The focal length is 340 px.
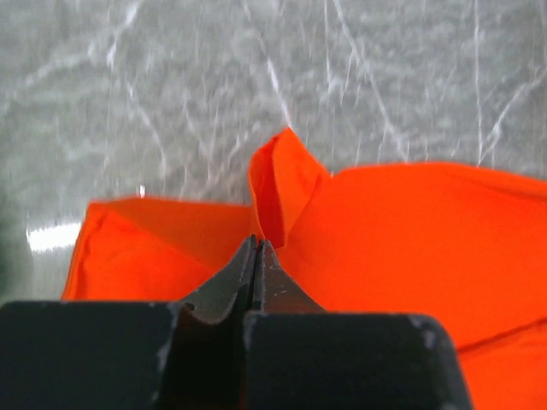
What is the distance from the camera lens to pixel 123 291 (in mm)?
263

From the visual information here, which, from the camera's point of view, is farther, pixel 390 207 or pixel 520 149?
pixel 520 149

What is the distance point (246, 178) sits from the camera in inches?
12.11

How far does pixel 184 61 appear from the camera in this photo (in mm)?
299

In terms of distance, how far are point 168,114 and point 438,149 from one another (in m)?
0.29

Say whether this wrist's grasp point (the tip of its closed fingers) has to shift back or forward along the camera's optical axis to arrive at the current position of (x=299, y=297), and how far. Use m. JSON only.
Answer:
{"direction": "back", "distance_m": 0.065}

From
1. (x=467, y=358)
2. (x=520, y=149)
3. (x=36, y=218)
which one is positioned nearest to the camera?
(x=36, y=218)

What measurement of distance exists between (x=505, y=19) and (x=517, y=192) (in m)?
0.22

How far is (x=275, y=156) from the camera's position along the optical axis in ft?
1.01

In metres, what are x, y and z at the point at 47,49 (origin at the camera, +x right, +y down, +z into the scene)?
(-0.182, -0.128, 0.268)

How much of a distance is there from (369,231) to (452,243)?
0.10 m

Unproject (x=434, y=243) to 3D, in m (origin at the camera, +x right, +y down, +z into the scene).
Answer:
(0.172, 0.038, 0.353)

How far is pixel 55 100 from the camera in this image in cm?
26.8

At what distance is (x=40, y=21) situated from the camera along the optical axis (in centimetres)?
26.8

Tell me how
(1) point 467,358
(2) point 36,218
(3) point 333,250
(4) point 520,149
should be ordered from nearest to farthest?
1. (2) point 36,218
2. (3) point 333,250
3. (1) point 467,358
4. (4) point 520,149

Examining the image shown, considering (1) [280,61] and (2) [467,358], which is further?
(2) [467,358]

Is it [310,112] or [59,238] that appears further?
[310,112]

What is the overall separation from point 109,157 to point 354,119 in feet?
0.77

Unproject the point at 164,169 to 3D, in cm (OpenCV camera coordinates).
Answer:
(-9.3, -3.2, 28.8)

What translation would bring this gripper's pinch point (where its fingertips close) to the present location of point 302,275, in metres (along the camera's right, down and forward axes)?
(0.034, 0.046, 0.161)

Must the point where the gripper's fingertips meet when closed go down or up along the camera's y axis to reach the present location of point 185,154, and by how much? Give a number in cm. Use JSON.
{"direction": "up", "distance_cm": 6.4}

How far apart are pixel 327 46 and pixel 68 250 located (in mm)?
306

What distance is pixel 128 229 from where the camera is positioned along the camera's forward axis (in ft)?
0.89

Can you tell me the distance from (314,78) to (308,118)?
43 millimetres

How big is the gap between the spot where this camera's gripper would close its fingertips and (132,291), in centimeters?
16.4

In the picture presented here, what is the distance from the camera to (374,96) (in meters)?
0.35

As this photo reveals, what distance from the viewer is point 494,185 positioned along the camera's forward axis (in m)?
0.38
